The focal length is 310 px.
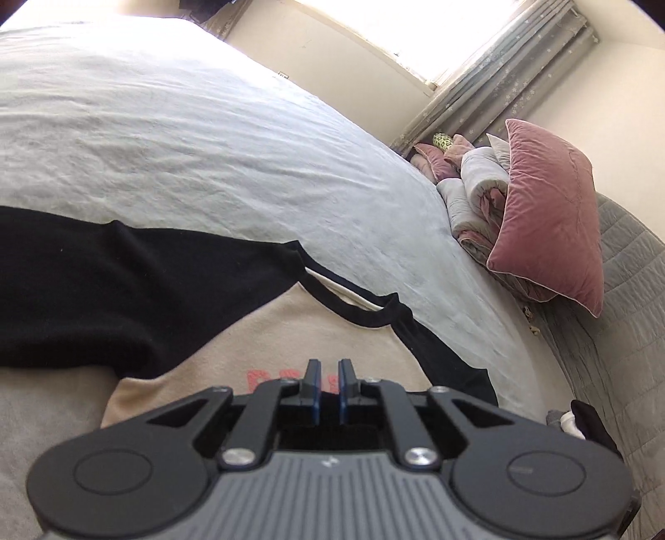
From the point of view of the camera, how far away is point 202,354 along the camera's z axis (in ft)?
0.627

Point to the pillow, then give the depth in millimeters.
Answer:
(549, 208), 699 millimeters

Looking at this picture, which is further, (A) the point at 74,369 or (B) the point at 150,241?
(B) the point at 150,241

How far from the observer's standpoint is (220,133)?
421mm

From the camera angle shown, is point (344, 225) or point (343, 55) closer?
point (344, 225)

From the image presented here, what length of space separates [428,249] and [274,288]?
0.468 meters

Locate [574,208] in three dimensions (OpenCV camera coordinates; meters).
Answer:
(0.722, -0.252, 0.683)

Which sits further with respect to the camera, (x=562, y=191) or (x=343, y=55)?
(x=343, y=55)

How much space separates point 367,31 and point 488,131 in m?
1.221

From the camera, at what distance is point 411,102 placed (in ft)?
6.517

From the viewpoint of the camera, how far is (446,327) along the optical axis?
1.520ft

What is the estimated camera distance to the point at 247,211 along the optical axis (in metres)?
0.336

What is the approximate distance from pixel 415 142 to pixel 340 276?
6.825 feet

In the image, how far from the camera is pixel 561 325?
891 mm

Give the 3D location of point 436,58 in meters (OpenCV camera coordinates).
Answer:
(0.849, -1.878, 1.855)

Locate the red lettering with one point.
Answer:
(258, 380)

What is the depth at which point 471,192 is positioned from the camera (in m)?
0.901

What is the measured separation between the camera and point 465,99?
5.812 ft

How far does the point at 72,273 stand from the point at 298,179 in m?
0.381
